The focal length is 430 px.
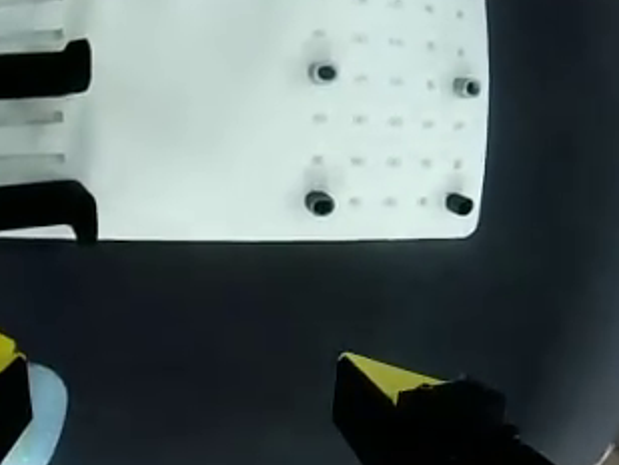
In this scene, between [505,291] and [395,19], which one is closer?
[395,19]

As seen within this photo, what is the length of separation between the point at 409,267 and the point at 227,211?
0.109 metres

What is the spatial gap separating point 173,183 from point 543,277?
0.836 feet

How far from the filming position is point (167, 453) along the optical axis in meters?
0.241

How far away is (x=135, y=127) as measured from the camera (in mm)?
176

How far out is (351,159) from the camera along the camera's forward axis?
0.673 feet

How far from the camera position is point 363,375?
102mm

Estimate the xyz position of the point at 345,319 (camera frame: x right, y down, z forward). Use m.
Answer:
(0.022, 0.049, 0.238)

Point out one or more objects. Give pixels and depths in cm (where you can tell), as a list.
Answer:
- case (39, 421)
- board (207, 127): 18.4 cm

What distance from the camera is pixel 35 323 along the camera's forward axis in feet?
0.640

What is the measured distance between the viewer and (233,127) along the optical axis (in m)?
0.187

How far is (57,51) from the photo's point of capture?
0.145m

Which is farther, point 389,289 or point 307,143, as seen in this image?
point 389,289

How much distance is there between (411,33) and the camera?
19.5 cm

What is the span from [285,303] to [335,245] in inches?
1.60

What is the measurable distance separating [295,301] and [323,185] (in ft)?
0.212

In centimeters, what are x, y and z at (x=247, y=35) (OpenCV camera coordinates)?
(-2.5, -8.9, 17.6)

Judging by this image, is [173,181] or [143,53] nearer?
[143,53]
